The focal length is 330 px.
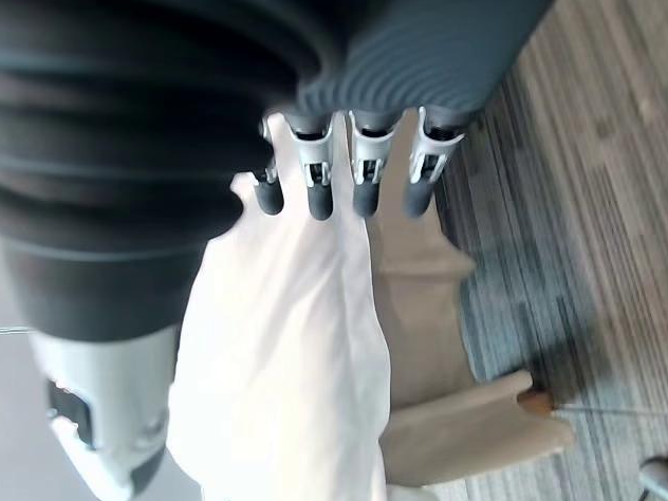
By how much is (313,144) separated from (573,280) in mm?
671

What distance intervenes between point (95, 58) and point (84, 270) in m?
0.031

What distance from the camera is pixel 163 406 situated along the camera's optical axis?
71 mm

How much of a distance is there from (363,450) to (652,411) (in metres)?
0.519

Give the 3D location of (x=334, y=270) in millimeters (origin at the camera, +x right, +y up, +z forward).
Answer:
(0, -22, 363)

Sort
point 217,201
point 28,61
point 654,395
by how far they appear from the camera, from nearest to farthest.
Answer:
point 28,61 < point 217,201 < point 654,395

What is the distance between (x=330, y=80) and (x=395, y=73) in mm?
14

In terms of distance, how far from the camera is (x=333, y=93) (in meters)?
0.080

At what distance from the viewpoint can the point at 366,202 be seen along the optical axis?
0.173 metres

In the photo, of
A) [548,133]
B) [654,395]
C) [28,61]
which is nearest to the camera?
[28,61]

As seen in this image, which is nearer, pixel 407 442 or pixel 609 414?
pixel 407 442

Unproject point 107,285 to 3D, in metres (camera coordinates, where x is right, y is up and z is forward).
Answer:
(-0.038, -0.006, 0.054)

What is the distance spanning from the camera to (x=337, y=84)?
76 mm

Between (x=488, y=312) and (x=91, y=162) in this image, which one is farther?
(x=488, y=312)

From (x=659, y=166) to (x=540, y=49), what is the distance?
1.049 feet

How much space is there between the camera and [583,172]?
634mm

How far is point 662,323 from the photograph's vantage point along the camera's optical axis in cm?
53.6

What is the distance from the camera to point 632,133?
23.09 inches

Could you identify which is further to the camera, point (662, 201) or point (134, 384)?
point (662, 201)

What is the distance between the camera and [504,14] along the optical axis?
0.066 m

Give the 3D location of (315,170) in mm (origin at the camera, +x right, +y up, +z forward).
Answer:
(-8, 35, 150)

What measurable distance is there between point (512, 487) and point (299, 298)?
67.4 centimetres

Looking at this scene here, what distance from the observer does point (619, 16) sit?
1.993ft
